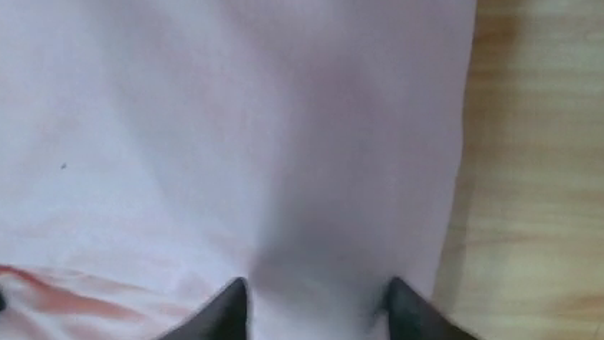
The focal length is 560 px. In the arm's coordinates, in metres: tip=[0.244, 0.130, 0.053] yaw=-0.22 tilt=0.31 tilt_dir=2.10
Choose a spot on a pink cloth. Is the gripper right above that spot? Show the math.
Pink cloth: at (154, 89)
Where the gripper would land: (321, 283)
Error right in the picture ≈ -0.054 m
Error up in the picture ≈ 0.041 m
Picture right, in the arm's axes = (cos(yaw), sin(yaw)) = (cos(-0.22), sin(-0.22)) = (0.976, -0.218)
Picture up, in the arm's axes = (-sin(yaw), cos(yaw)) = (0.218, 0.976)
Move = error right * picture right + error up * picture up = -0.054 * (0.976, -0.218) + 0.041 * (0.218, 0.976) = (-0.044, 0.052) m
Target = tip + move = (0.244, 0.130) + (-0.044, 0.052) = (0.200, 0.182) m
Length of the move = sqrt((-0.044)^2 + 0.052^2) = 0.068 m
Lined up (within 0.02 m)? 0.068 >= 0.02, so no
